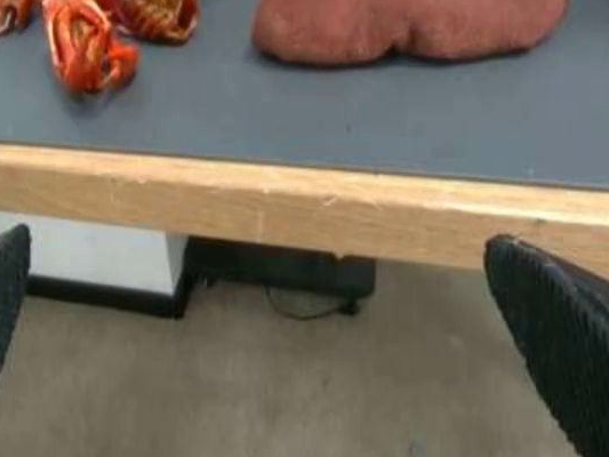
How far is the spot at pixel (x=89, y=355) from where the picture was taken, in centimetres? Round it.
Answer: 115
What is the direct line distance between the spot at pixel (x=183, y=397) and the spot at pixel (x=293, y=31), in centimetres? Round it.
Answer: 91
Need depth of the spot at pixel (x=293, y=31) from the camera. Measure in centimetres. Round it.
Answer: 28
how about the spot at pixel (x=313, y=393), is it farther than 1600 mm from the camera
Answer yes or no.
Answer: No
